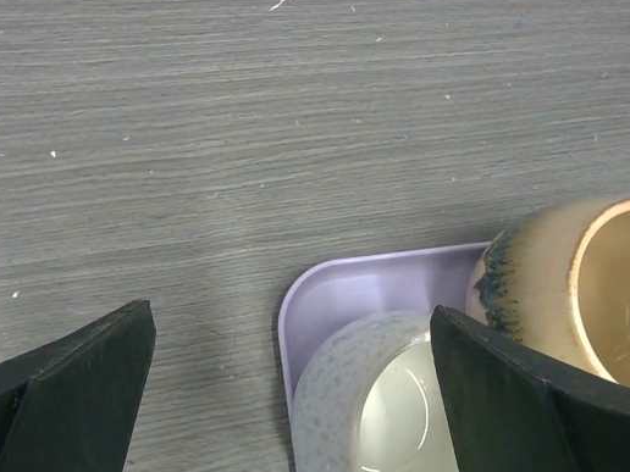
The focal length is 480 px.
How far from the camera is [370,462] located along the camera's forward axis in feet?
0.74

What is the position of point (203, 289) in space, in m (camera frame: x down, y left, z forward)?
(0.027, 0.057, 0.239)

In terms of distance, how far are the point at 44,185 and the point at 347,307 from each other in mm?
165

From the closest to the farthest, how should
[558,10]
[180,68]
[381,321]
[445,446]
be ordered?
[381,321] → [445,446] → [180,68] → [558,10]

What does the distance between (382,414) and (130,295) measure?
0.14 metres

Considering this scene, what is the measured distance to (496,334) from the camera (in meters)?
0.12

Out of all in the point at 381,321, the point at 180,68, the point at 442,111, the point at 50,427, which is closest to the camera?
the point at 50,427

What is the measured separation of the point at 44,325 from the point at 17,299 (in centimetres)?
1.8

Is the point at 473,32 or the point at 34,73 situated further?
the point at 473,32

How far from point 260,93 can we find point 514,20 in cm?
17.9

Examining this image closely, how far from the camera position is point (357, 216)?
0.27m

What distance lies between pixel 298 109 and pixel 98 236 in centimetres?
12.8

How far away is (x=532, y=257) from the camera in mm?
199

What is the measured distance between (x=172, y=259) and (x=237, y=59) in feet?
0.39

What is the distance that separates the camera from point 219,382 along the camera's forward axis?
0.756ft

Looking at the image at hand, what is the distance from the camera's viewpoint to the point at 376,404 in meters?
0.23

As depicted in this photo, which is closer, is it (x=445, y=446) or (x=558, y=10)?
(x=445, y=446)

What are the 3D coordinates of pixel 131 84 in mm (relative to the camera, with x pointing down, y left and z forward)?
(-81, 98, 256)

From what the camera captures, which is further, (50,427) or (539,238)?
(539,238)

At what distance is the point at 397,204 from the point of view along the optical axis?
27.3 centimetres

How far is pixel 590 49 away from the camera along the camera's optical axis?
1.079 ft

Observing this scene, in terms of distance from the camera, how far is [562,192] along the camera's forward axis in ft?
0.98

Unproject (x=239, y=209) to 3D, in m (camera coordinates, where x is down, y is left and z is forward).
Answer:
(-0.014, 0.040, 0.253)
